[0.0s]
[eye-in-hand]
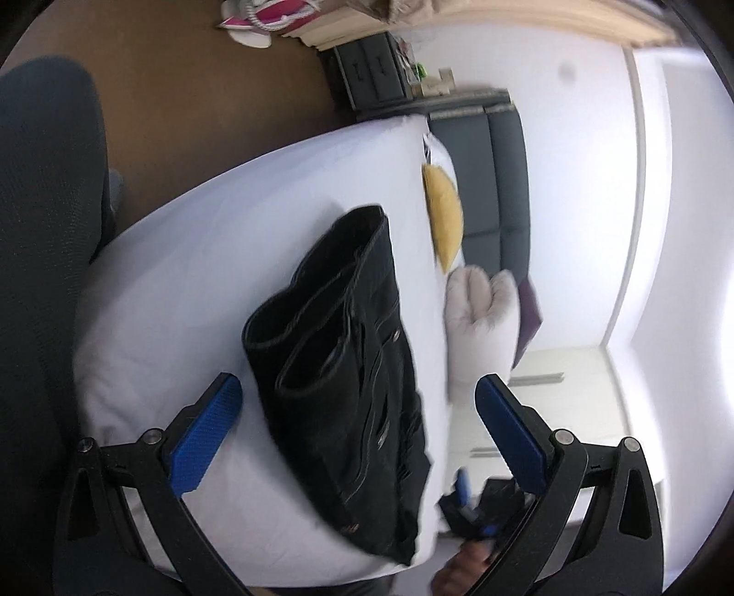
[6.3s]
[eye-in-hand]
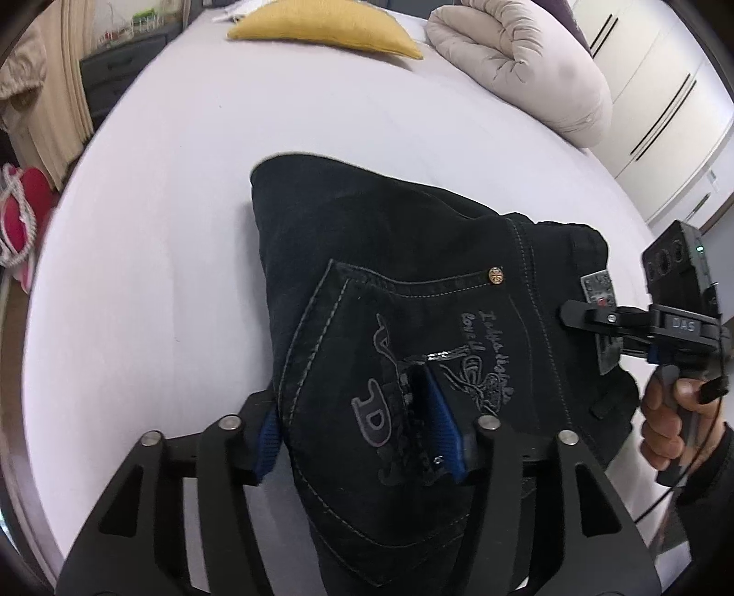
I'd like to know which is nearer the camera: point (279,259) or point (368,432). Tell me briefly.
Closer: point (368,432)

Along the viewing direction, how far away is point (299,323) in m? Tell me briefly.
Around 0.1 m.

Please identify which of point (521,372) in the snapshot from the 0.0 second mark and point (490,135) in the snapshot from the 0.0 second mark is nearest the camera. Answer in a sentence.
The closer one is point (490,135) in the snapshot from the 0.0 second mark.

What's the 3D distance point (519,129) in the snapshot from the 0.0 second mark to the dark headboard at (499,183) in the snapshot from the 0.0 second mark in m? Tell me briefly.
~0.4 m

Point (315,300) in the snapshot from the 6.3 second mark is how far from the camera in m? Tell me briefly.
0.1 m.

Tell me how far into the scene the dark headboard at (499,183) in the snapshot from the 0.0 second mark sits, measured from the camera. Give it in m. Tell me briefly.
Estimated at 1.6 m.

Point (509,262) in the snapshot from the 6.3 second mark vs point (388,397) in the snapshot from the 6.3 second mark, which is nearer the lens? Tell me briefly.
point (388,397) in the snapshot from the 6.3 second mark

